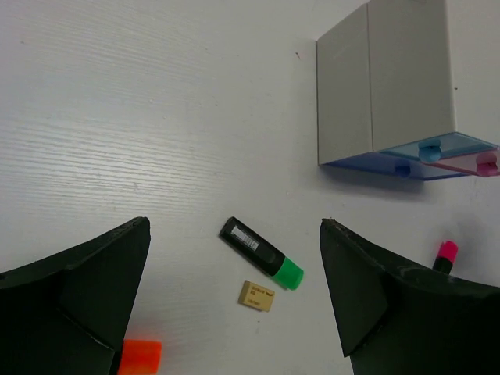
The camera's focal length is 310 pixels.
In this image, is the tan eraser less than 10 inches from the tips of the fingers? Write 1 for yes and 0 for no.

1

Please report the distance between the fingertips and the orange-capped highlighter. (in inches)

6.9 inches

